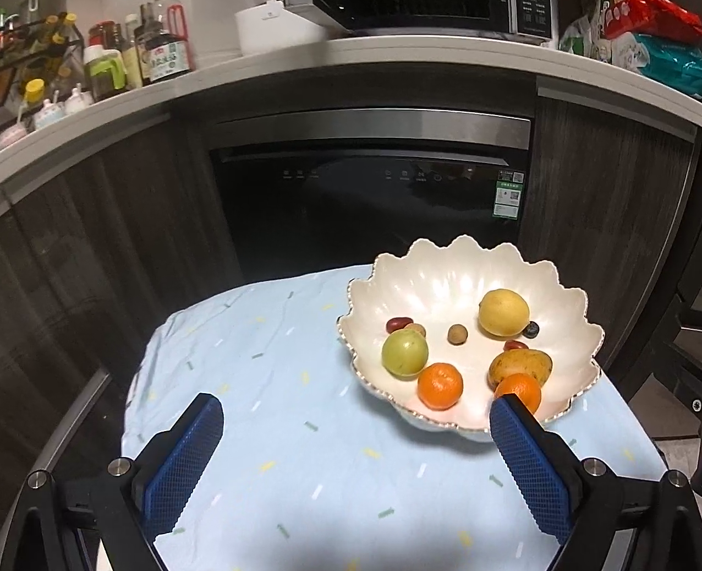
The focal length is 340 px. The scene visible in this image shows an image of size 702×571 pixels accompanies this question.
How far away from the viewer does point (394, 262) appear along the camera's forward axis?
0.425 metres

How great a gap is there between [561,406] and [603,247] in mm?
416

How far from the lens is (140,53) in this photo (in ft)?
1.806

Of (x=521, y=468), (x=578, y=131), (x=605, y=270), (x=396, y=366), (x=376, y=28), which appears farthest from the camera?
(x=376, y=28)

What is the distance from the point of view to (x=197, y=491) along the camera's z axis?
10.09 inches

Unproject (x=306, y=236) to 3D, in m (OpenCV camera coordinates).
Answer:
(-0.091, -0.100, 0.679)

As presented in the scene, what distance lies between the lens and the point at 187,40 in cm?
54.2

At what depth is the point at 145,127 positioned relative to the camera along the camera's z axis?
486 millimetres

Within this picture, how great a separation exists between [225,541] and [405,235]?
549 mm

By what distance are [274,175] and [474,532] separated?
62.4 cm

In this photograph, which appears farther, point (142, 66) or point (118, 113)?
point (142, 66)

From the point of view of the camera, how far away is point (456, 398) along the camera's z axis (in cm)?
29.8

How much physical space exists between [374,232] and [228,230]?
339 mm

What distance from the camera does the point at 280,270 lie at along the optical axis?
2.497 feet

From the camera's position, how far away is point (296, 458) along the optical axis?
0.289m

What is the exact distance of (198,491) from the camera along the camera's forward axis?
0.841ft

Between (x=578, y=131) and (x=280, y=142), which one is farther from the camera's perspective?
(x=280, y=142)

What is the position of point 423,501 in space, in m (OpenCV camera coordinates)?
(0.062, 0.187, 0.245)

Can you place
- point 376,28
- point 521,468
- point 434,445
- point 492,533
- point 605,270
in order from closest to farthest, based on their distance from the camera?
point 521,468 → point 492,533 → point 434,445 → point 605,270 → point 376,28

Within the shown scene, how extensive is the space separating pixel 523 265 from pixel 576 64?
308 millimetres

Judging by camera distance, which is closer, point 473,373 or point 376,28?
point 473,373

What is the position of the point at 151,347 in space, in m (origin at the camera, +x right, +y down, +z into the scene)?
(-0.280, 0.083, 0.408)

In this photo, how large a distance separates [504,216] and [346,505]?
494 millimetres
